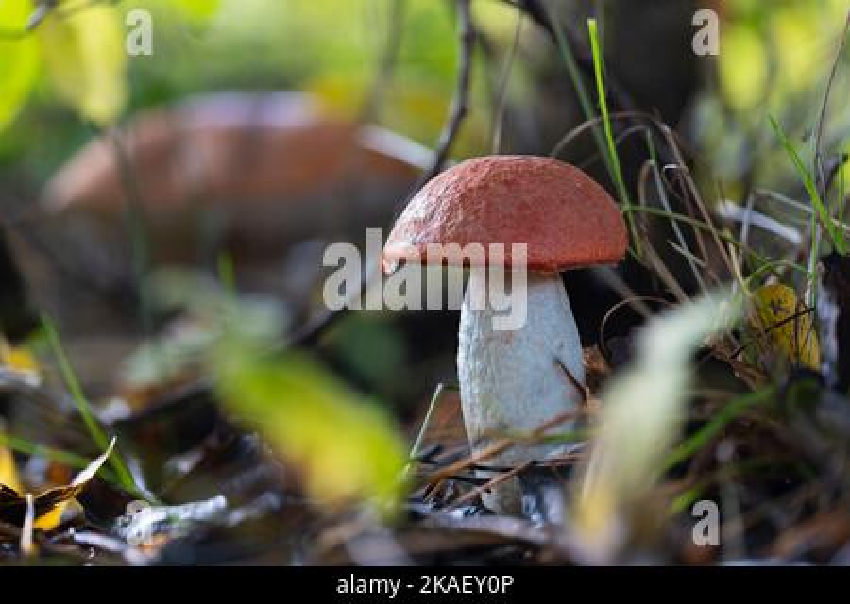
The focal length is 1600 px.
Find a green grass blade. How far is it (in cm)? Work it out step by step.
Position in the image: (85, 408)
Edges: (42, 316), (136, 493)
Size in pixels = sqrt((136 - 42)^2 + (493 - 316)^2) = 200 px
Physical size: about 5.3 cm
Distance = focal length * physical size / size in pixels = 1600 * 5.3 / 200 = 42.4 cm
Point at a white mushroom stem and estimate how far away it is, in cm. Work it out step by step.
Position in the image: (518, 374)
Edges: (505, 512), (529, 274)
Size in pixels = sqrt((529 - 505)^2 + (512 - 274)^2) = 239 px
Physical size: about 5.7 cm
Distance = focal length * physical size / size in pixels = 1600 * 5.7 / 239 = 38.2 cm
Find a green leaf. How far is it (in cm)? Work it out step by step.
Position in the image: (643, 421)
Edges: (582, 553), (703, 295)
Size in pixels = sqrt((703 - 582)^2 + (553 - 295)^2) = 285 px
Physical size: about 5.2 cm
Distance = focal length * physical size / size in pixels = 1600 * 5.2 / 285 = 29.2 cm
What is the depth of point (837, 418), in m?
0.320
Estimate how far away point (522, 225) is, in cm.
35.5
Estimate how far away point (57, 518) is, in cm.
37.4
